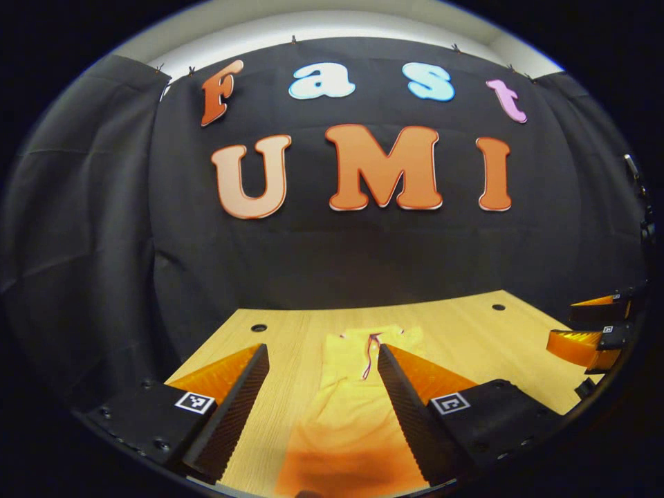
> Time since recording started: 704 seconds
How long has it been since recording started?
It has been 704 seconds since recording started.
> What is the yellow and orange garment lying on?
The garment is lying on the pale wooden table.
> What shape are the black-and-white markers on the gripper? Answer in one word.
Square
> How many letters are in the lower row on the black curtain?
Three letters
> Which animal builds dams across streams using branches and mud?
Beavers build dams across streams using branches and mud.
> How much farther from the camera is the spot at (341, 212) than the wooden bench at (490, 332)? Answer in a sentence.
The spot at (341, 212) is 9.1 in farther back.
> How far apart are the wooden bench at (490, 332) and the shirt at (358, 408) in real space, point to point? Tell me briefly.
17.5 in or so.
